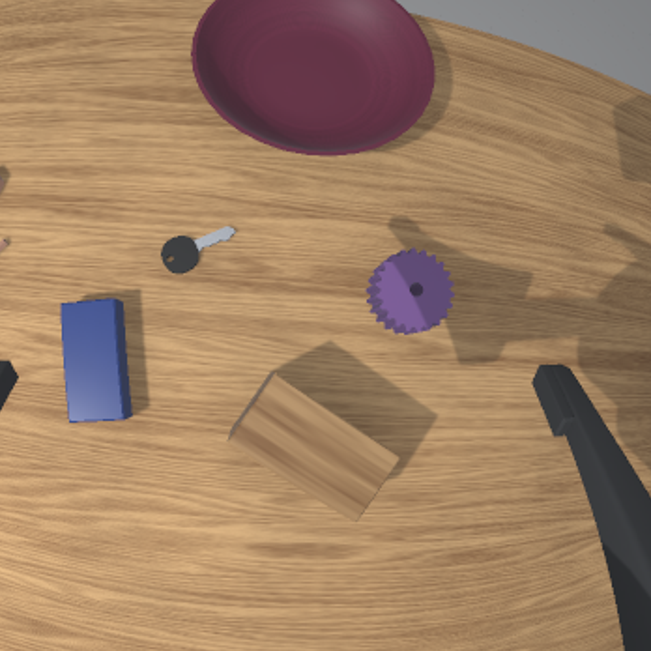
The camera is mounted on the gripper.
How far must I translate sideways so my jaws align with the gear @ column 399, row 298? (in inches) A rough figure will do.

2 in to the right to line up with the gear @ column 399, row 298.

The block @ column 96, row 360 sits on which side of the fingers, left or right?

The answer is left.

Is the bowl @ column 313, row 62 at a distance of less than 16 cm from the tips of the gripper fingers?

no

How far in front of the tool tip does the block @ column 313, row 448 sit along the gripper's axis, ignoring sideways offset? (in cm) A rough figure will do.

7 cm.

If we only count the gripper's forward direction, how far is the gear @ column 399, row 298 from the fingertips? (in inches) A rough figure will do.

6 in more.

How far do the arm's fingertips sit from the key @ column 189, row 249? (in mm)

roughly 201 mm

